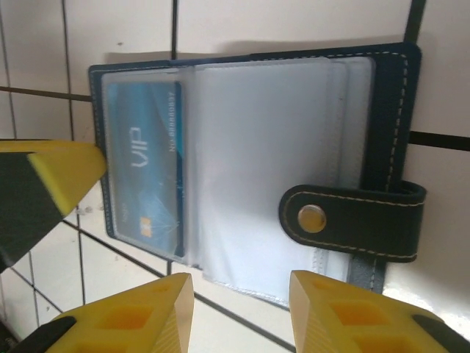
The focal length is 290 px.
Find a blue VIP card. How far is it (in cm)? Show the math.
Position in the image: (142, 115)
Edges: (142, 82), (146, 249)
Span in the image = √((146 - 142)² + (249 - 82)²) = 167 px
Actual span ≈ 9.0 cm
Depth = focal length · actual span / span in the image = 290 · 9.0 / 167 = 15.6 cm
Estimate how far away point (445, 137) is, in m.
0.086
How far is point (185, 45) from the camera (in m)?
0.135
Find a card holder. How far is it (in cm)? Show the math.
Position in the image: (273, 123)
Edges: (254, 54), (272, 300)
Span in the image = √((272 - 254)² + (300 - 54)²) = 247 px
Actual span ≈ 10.1 cm
Depth = focal length · actual span / span in the image = 290 · 10.1 / 247 = 11.9 cm
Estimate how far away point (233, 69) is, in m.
0.114
